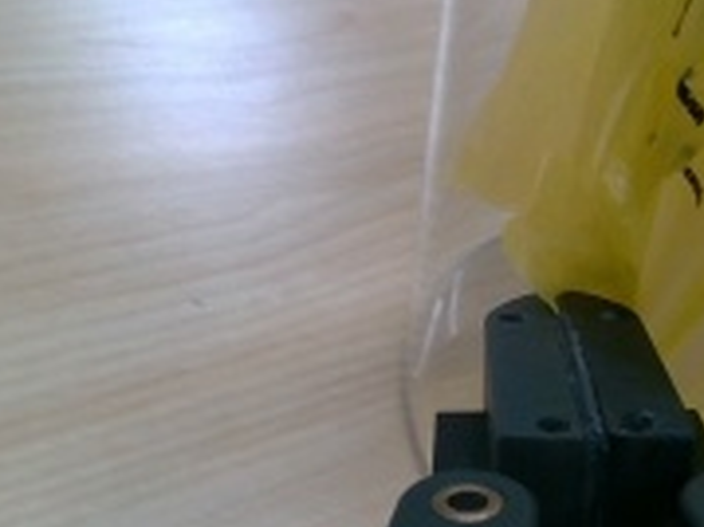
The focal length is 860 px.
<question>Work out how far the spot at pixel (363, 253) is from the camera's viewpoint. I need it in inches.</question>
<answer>about 10.0 in</answer>
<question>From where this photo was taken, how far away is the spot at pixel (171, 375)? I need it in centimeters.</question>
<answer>about 21.9 cm</answer>
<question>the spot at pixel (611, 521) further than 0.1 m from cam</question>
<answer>no</answer>
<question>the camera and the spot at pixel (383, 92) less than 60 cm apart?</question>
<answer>yes</answer>
